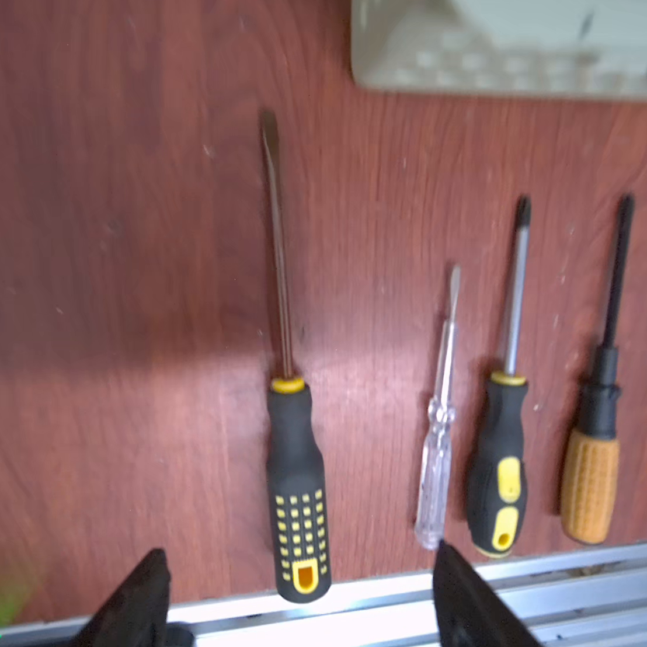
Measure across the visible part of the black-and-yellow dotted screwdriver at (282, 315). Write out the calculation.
True span ≈ 19.3 cm
Opposite edges: (267, 109), (305, 603)
Apparent span = √((305 − 267)² + (603 − 109)²) = 495 px
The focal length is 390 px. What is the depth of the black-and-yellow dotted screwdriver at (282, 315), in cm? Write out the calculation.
Distance = focal length × true span ÷ apparent span = 390 × 19.3 ÷ 495 = 15.2 cm
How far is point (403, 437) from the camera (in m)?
0.194
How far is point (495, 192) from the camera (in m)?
0.171
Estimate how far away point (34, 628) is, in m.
0.184
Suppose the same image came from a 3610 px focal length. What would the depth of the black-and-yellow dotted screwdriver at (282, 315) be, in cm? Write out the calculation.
Distance = focal length × true span ÷ apparent span = 3610 × 19.3 ÷ 495 = 140.8 cm
